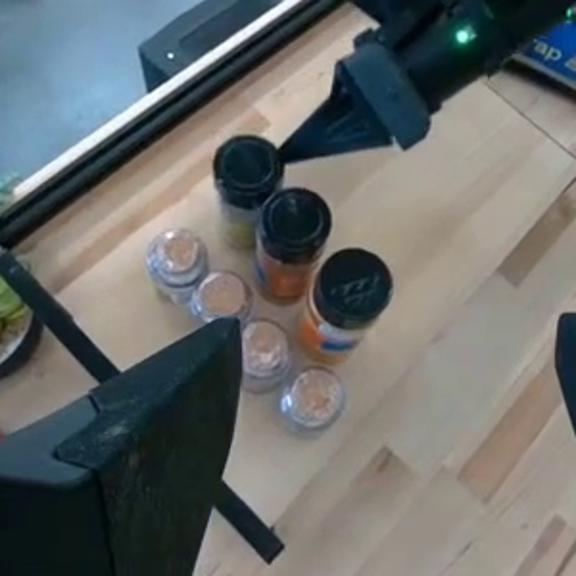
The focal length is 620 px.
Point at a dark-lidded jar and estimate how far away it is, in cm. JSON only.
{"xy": [246, 156], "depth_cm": 39.0}
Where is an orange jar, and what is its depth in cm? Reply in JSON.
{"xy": [354, 287], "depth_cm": 35.7}
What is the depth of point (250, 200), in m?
0.393
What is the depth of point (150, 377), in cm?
8.0
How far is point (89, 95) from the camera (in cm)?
145.2
